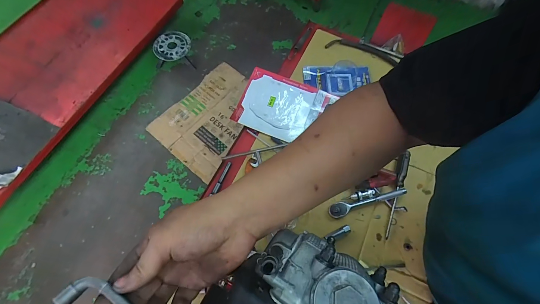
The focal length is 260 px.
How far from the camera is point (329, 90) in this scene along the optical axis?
0.79 meters

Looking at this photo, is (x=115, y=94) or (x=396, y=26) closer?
(x=396, y=26)

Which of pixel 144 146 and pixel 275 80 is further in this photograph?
pixel 144 146

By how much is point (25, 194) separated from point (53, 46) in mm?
825

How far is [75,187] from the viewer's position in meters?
1.37

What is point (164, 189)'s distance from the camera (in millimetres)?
1365

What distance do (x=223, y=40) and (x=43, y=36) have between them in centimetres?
101.7

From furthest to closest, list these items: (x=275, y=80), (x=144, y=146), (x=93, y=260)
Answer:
(x=144, y=146), (x=93, y=260), (x=275, y=80)

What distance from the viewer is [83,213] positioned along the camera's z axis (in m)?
1.33

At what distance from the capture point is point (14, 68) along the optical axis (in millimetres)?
1497

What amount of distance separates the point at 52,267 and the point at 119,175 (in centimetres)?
50.1

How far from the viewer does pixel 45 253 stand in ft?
4.11

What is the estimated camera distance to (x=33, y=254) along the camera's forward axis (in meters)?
1.25

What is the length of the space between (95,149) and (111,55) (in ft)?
1.86

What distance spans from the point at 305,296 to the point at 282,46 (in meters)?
1.70

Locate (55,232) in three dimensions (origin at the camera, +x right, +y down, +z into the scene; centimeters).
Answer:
(-104.4, 39.4, 128.6)

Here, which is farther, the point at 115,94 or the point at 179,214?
the point at 115,94

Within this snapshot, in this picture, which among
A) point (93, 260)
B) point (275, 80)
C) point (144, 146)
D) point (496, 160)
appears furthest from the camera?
point (144, 146)

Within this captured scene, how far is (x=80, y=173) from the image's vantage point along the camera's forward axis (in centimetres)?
139.7

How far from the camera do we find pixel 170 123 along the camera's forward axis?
1510 mm

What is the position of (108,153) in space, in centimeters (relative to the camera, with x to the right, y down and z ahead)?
(-88.1, 0.7, 144.2)

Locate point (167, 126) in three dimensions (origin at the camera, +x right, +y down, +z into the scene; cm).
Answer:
(-58.6, -14.6, 150.3)

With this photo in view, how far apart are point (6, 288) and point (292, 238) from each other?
1.61 metres
